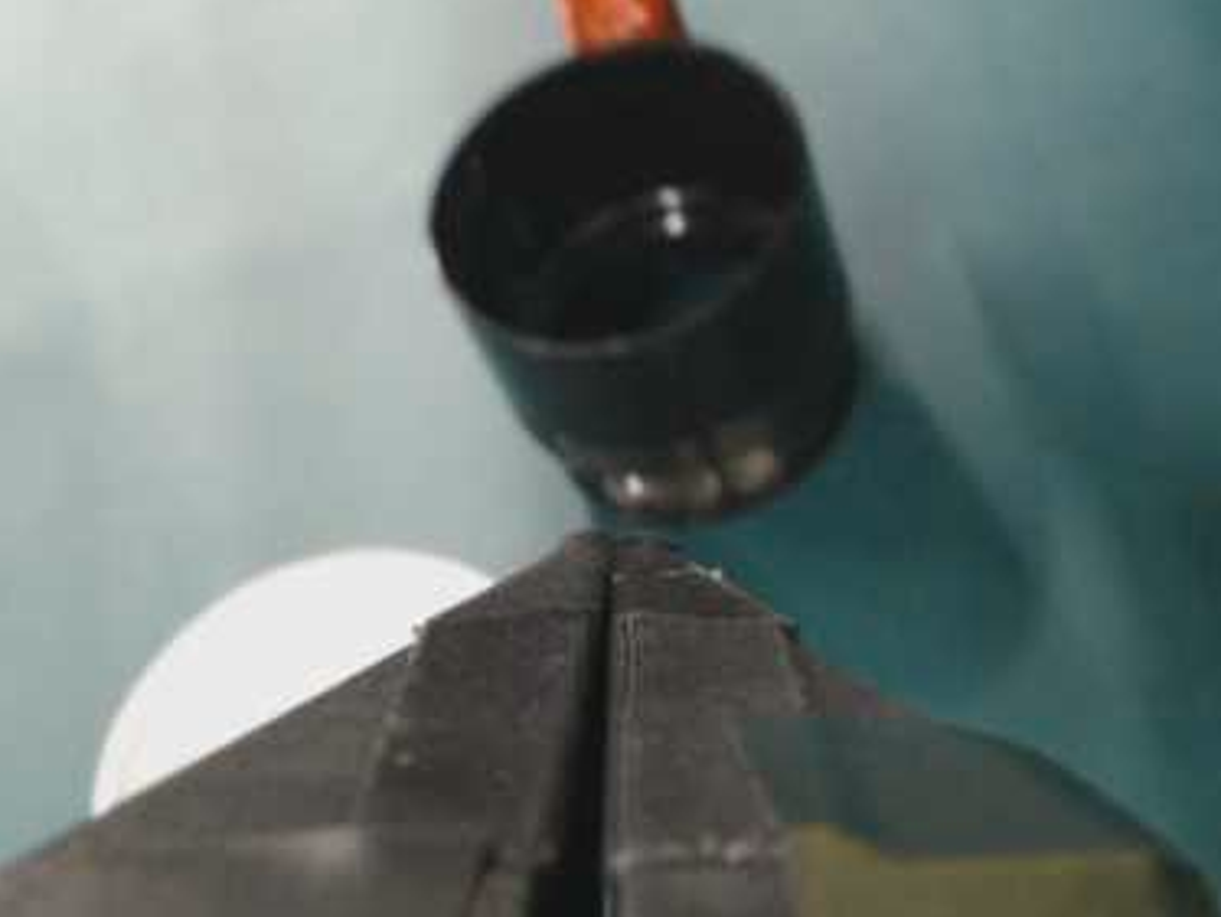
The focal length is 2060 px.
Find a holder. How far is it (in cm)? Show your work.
Position in the image: (644, 282)
Edge pixels: (547, 67), (783, 492)
Size in pixels = √((783 − 547)² + (492 − 67)²) = 486 px
Actual size ≈ 9.3 cm
Depth = focal length × actual size / size in pixels = 2060 × 9.3 / 486 = 39.4 cm
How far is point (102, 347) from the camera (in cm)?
47.1
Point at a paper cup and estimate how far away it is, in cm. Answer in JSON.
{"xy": [262, 657], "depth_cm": 33.9}
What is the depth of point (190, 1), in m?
0.523
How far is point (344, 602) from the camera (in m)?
0.341
